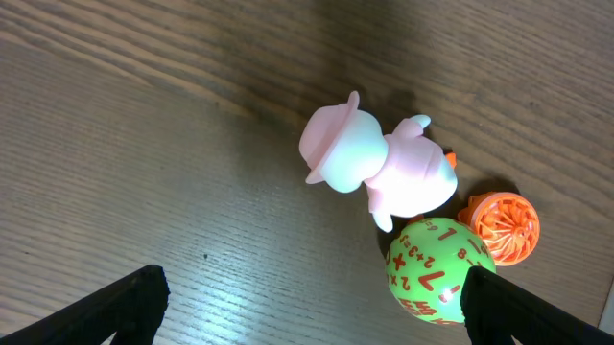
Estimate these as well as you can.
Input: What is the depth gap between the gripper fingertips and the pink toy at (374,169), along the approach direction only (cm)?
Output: ~9.9 cm
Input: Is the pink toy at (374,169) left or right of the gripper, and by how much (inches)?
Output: 1.6 in right
